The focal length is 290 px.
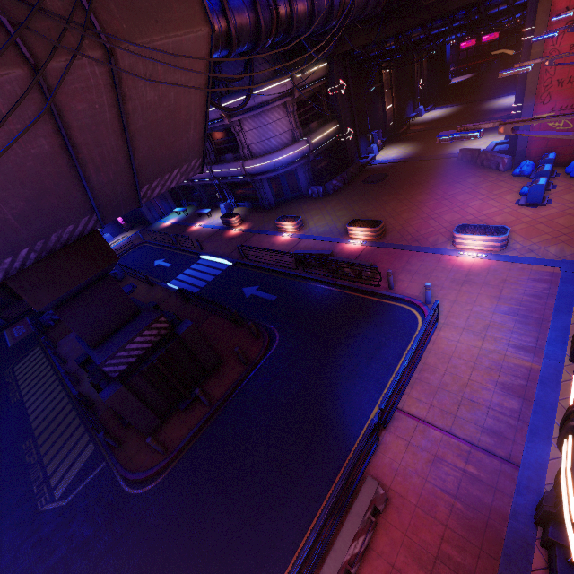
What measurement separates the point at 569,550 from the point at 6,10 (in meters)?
14.0

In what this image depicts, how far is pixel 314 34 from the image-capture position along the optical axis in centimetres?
1403

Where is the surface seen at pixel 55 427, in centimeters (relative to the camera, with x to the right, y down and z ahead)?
(-1108, 671, 1372)

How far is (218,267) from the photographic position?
2139 cm

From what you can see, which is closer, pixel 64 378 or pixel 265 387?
pixel 265 387

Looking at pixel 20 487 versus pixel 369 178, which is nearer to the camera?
pixel 20 487

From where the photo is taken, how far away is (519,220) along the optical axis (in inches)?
581

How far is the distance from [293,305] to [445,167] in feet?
56.9

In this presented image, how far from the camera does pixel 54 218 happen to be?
25.1 ft

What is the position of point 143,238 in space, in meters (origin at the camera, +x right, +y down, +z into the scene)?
(-15.68, -5.32, 31.27)

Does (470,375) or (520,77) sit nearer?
(470,375)

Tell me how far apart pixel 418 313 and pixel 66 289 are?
12978 mm

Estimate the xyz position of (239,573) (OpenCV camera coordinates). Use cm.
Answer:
(-123, 750, 751)

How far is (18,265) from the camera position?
784cm

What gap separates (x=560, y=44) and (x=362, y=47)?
14177mm

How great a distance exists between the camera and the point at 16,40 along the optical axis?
483 cm

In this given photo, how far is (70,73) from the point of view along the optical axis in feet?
18.3

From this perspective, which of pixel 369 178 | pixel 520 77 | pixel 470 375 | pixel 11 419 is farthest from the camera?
pixel 369 178

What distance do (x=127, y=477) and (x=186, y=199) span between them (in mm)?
32422

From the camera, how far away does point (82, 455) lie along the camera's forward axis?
39.3 ft

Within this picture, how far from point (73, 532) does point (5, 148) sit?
1231 cm

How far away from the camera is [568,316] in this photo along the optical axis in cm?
998

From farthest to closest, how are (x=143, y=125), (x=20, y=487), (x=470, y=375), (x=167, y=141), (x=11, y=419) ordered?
(x=11, y=419)
(x=20, y=487)
(x=470, y=375)
(x=167, y=141)
(x=143, y=125)
